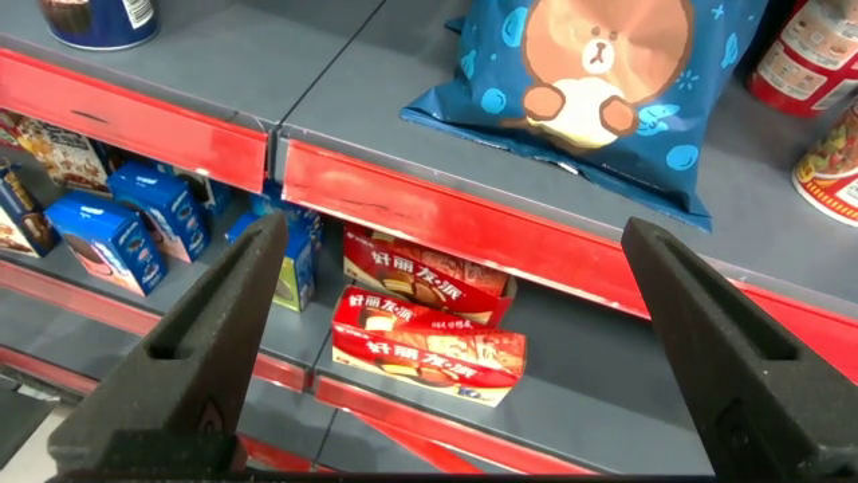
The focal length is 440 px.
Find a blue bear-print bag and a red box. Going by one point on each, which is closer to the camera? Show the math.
Blue bear-print bag: at (585, 87), depth: about 24.6 cm
Red box: at (404, 341), depth: about 52.2 cm
Comparison: 24.6 < 52.2
Closer: blue bear-print bag
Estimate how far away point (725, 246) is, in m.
0.275
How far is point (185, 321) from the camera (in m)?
0.082
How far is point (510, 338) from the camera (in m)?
0.538
